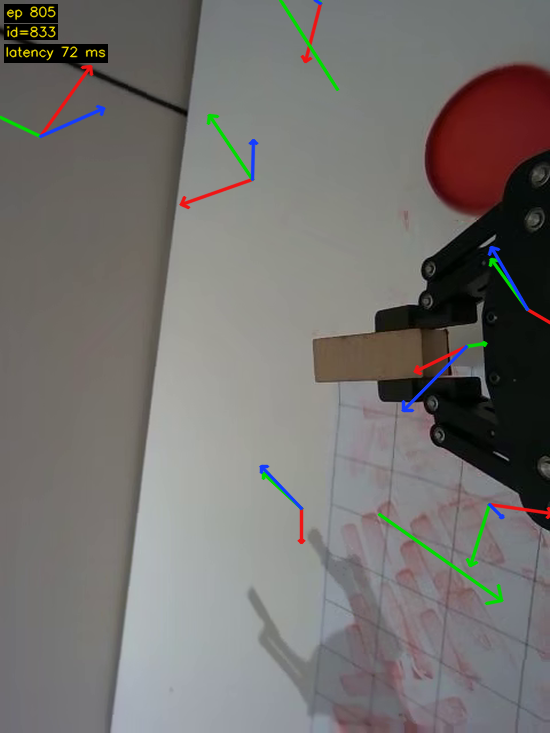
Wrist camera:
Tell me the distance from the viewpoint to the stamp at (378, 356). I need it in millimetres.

163 millimetres

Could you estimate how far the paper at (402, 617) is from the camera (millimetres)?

271 millimetres

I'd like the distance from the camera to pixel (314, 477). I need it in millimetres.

304 millimetres

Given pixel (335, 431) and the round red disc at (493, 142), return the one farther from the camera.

Pixel (335, 431)

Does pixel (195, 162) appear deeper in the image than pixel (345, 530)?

Yes

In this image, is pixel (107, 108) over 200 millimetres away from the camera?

Yes

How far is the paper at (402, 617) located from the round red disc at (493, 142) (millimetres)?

269 millimetres

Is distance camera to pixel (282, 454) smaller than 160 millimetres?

No

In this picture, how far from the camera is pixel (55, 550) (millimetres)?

391 millimetres

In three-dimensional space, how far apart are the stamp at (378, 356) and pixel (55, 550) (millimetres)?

361 millimetres

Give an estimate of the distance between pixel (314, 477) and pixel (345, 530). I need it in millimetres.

39 millimetres

